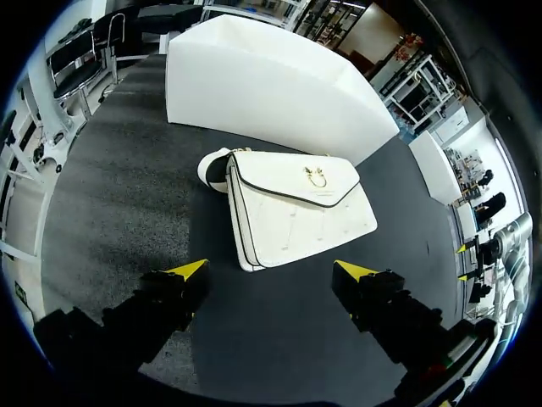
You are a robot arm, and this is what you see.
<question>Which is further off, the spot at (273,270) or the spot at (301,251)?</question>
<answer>the spot at (273,270)</answer>
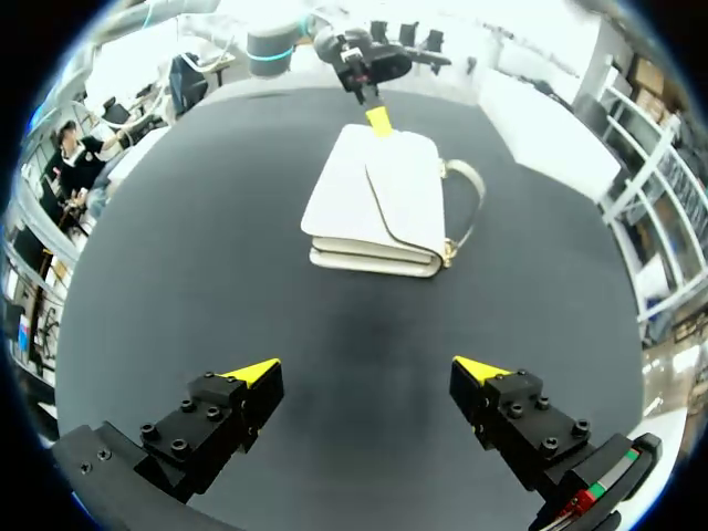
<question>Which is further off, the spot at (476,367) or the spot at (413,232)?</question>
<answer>the spot at (413,232)</answer>
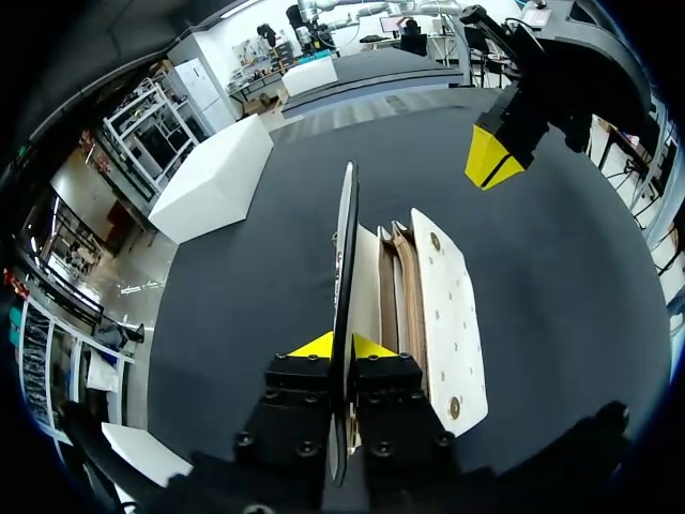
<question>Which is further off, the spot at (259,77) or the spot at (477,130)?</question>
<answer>the spot at (259,77)</answer>
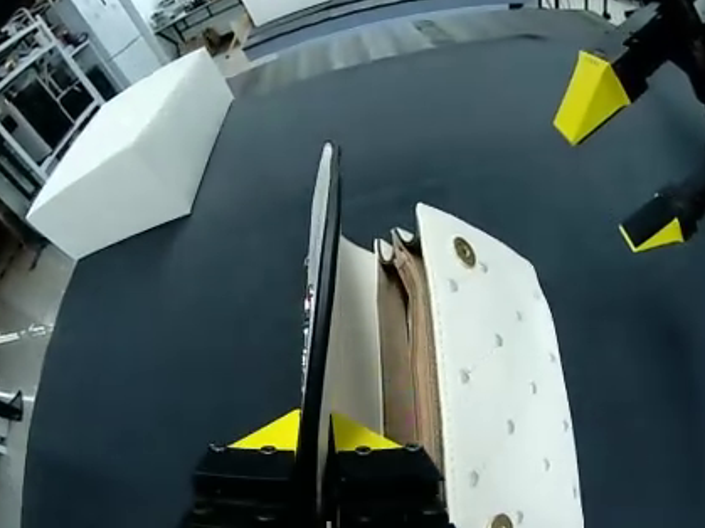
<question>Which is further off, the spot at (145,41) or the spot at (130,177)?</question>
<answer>the spot at (145,41)</answer>
